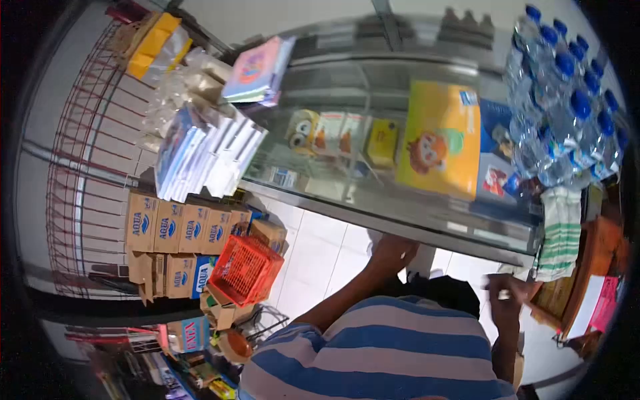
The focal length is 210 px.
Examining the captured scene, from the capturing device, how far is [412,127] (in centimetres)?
45.4

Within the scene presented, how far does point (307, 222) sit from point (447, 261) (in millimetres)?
1121

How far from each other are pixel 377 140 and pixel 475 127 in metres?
0.297

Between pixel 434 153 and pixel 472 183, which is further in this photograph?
pixel 434 153

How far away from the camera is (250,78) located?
488 millimetres

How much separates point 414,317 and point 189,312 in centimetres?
179.1

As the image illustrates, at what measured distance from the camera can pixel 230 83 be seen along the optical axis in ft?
1.667

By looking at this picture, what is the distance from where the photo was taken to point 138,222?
858 mm

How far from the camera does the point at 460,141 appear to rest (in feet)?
1.303

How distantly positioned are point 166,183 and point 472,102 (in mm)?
787

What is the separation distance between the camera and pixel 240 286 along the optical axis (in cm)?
148.3

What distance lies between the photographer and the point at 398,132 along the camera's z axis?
580 millimetres

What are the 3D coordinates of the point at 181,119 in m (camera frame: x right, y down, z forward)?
(-0.360, -0.184, 0.411)

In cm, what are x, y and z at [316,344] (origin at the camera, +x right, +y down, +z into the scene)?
(-0.9, 22.3, 23.7)

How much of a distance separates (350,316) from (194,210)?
1315 mm

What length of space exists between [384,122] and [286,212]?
138.9 cm

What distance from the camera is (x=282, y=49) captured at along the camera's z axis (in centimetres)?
48.5

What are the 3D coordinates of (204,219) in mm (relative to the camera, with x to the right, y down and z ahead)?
(-844, 206, 1292)

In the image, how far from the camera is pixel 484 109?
364mm
